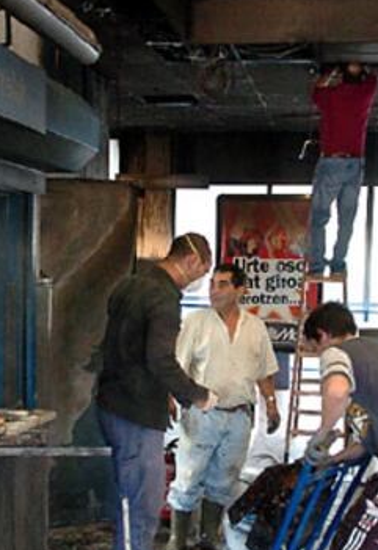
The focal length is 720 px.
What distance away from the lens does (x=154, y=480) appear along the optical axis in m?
2.92

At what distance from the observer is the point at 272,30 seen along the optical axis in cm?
418

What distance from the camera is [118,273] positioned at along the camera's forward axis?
3786 mm

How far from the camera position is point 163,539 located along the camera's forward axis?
12.8 feet

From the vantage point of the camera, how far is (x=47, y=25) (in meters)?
1.74

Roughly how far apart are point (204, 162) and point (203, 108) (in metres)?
1.43

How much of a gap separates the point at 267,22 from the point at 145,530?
2.86m

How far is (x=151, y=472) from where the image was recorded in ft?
9.54

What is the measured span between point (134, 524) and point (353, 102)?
301 cm

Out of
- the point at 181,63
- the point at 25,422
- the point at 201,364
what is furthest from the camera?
the point at 181,63

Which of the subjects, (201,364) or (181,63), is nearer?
(201,364)

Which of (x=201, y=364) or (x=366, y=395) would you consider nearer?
(x=366, y=395)

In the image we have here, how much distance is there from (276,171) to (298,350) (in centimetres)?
388

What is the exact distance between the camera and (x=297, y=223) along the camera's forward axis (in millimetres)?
7176

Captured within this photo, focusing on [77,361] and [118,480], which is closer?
[118,480]

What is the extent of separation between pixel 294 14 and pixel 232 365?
206 cm

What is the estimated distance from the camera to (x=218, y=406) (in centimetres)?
358

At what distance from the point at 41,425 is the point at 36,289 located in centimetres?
53

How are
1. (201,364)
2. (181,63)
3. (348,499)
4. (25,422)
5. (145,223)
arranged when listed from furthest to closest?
(145,223) > (181,63) > (201,364) > (348,499) > (25,422)

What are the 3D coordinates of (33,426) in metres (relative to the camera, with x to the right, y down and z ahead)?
(-0.48, 0.47, 2.25)

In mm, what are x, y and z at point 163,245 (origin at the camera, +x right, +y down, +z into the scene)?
(-288, -342, 8301)

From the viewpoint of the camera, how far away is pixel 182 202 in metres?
8.67

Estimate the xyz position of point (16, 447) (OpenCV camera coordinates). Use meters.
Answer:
(-0.47, 0.47, 1.99)
